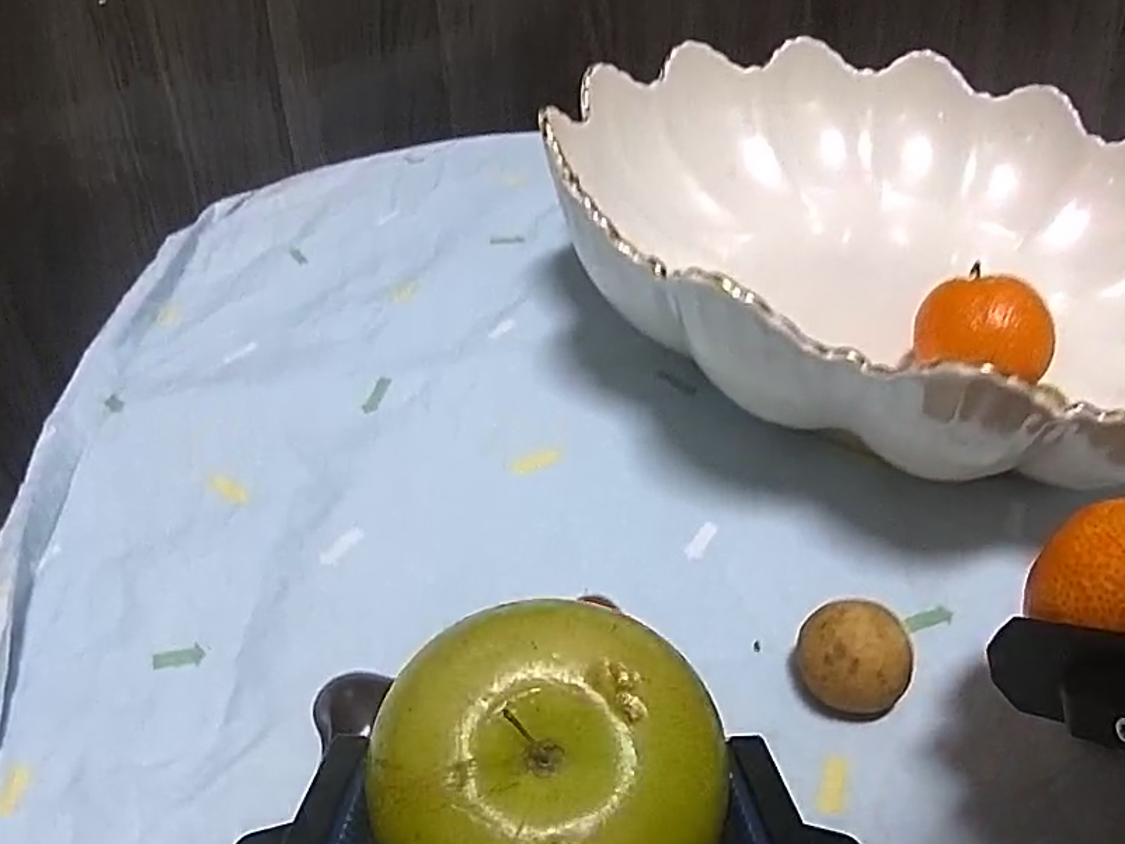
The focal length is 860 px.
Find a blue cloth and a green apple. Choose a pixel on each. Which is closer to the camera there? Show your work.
Blue cloth: pixel (364, 415), depth: about 27.2 cm
Green apple: pixel (543, 757), depth: about 9.6 cm
Compare the depths: 9.6 < 27.2
Answer: green apple
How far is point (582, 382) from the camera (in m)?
0.280
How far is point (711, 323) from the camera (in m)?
0.203
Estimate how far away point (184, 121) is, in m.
0.416
